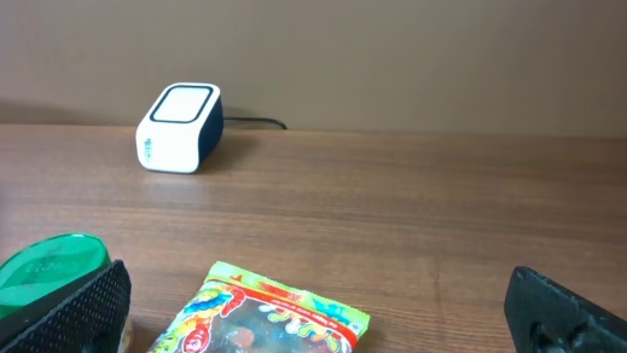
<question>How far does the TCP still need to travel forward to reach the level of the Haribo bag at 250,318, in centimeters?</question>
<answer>11.8 cm</answer>
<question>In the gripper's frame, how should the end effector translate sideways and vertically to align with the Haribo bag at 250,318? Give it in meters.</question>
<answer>0.046 m to the left; 0.148 m down</answer>
